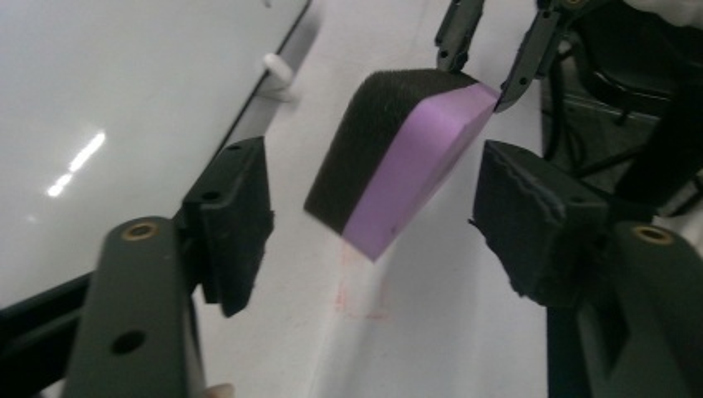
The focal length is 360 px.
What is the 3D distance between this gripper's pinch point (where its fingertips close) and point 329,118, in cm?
16.0

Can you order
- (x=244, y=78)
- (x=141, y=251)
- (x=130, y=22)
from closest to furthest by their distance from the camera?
(x=141, y=251)
(x=130, y=22)
(x=244, y=78)

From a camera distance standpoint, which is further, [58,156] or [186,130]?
[186,130]

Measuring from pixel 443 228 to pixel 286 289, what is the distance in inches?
3.88

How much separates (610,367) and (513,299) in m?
0.138

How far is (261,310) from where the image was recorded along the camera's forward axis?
18.4 centimetres

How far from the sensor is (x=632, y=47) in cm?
76.1

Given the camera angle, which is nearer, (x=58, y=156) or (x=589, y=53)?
(x=58, y=156)

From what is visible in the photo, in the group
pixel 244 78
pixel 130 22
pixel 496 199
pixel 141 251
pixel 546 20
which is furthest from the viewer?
pixel 244 78

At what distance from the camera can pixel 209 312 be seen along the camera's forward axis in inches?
7.12

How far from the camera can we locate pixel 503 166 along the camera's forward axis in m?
0.098

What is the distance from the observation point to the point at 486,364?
0.578ft

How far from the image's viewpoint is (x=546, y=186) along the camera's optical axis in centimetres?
8.4

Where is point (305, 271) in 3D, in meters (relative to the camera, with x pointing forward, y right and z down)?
(0.197, -0.025, 0.039)

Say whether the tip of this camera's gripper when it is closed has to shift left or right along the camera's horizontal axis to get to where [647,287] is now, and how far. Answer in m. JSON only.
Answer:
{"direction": "right", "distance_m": 0.045}

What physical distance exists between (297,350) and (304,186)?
0.316 feet

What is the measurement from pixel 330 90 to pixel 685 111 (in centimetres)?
31.6

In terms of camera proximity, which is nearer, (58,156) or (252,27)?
(58,156)

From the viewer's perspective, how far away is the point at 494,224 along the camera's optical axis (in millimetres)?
104

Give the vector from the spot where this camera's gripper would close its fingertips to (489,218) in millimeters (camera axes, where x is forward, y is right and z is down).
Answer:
(-1, 36, 10)

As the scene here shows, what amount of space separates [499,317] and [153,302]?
0.576 feet

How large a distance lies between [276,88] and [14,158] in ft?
0.505

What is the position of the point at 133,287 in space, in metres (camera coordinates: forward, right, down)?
(0.063, -0.039, 0.016)

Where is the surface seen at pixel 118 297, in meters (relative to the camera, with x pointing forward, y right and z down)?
(0.061, -0.040, 0.017)

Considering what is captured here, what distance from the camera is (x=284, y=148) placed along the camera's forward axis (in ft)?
0.790

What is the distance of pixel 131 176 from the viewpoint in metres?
0.164

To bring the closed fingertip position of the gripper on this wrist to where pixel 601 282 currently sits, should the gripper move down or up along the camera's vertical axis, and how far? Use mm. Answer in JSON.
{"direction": "down", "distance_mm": 22}
